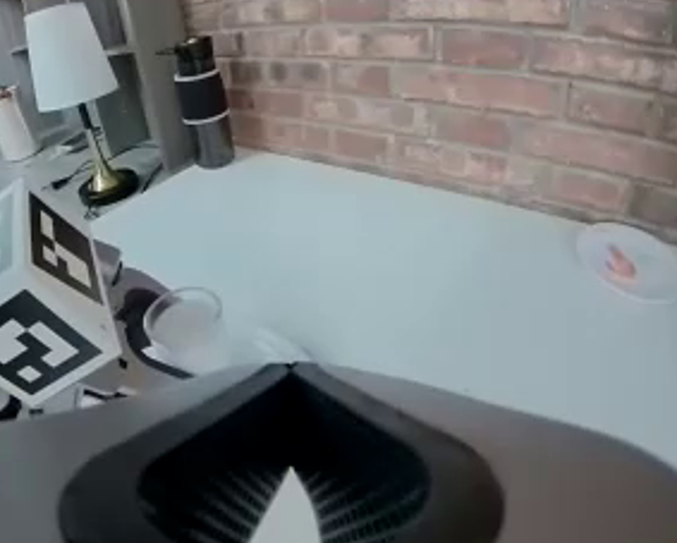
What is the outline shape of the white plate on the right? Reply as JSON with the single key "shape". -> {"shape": "round"}
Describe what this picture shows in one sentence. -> A gripper with black-and-white square markers beside it is held over a white table against a brick wall, with a clear cup, a plate holding a small pinkish-orange item, a dark bottle and a lamp in view.
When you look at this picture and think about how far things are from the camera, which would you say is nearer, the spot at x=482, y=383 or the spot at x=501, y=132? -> The spot at x=482, y=383.
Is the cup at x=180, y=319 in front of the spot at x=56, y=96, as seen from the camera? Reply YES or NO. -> YES.
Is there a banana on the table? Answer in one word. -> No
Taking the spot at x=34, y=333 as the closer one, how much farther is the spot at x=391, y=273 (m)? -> 0.319 m.
